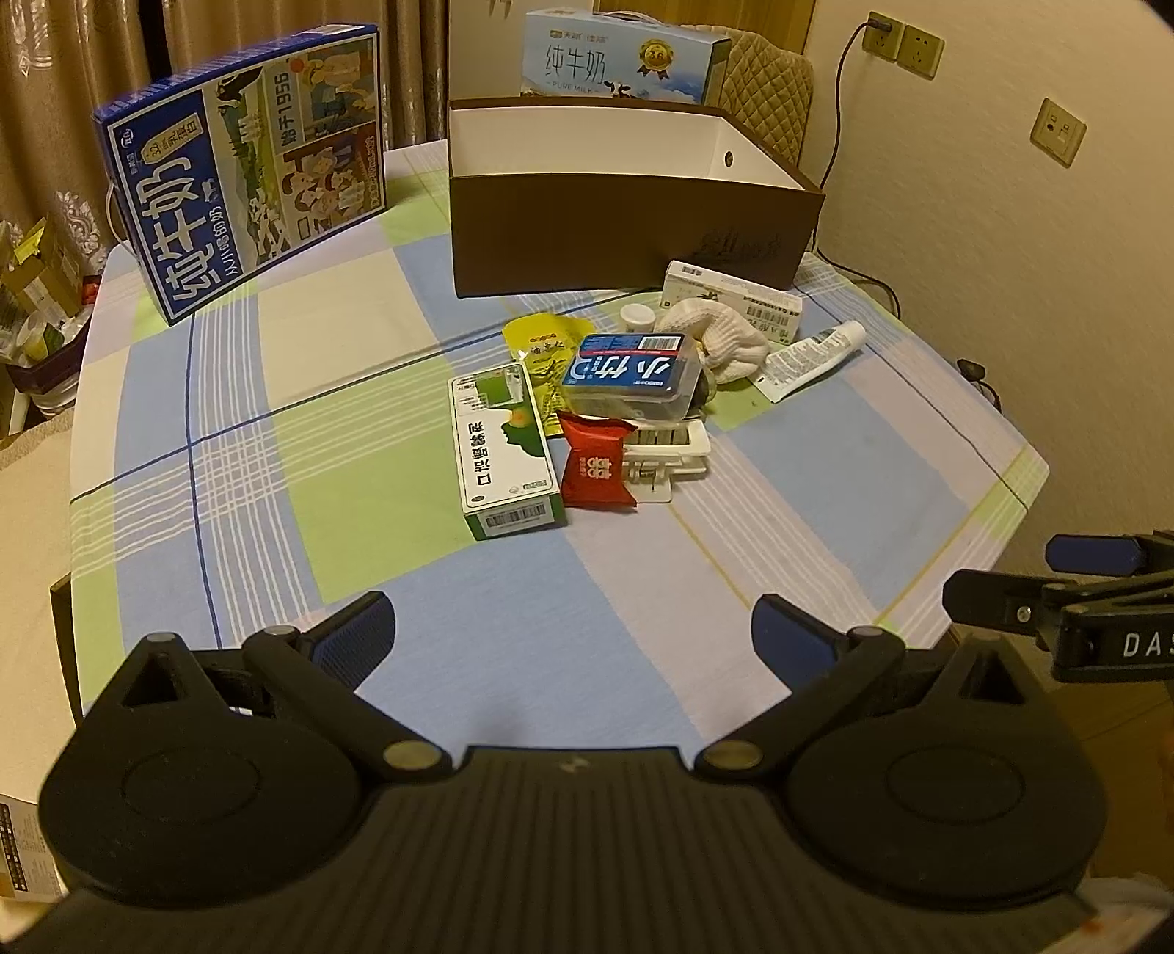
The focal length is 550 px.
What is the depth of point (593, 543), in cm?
32.6
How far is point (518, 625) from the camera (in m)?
0.29
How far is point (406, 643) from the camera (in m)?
0.28
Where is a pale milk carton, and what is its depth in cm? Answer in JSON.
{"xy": [624, 62], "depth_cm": 58.8}
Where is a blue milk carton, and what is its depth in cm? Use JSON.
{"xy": [243, 169], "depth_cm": 38.0}
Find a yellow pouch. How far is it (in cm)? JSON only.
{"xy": [539, 344], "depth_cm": 39.6}
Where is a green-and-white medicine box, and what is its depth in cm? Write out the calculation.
Position in the image: (507, 452)
Endpoints: (455, 459), (546, 439)
Apparent size = sqrt((546 - 455)^2 + (459 - 439)^2) = 93 px
True size ≈ 5.5 cm
Depth = focal length * true size / apparent size = 550 * 5.5 / 93 = 32.5 cm
